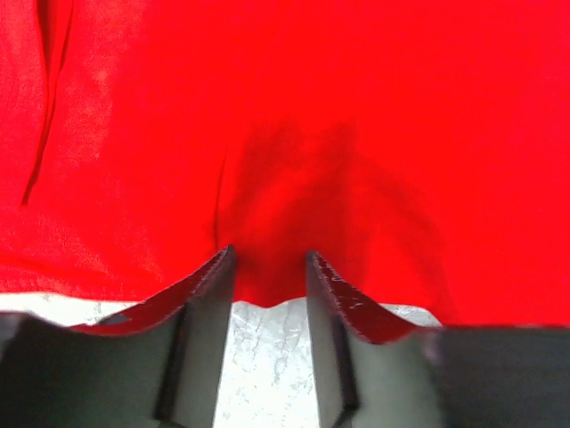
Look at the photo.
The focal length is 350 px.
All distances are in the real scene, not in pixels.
Give an estimate of the distance between the spot at pixel column 51, row 136 and the spot at pixel column 187, row 395. about 12.4cm
Tell me the distance from the viewpoint to the spot at pixel column 428, row 266. about 14.4cm
Out of the spot at pixel column 549, row 190 and the spot at pixel column 104, row 360, which one is the farther away? the spot at pixel column 549, row 190
Is the spot at pixel column 187, row 395 or is the spot at pixel column 501, row 139 the farther one from the camera? the spot at pixel column 501, row 139
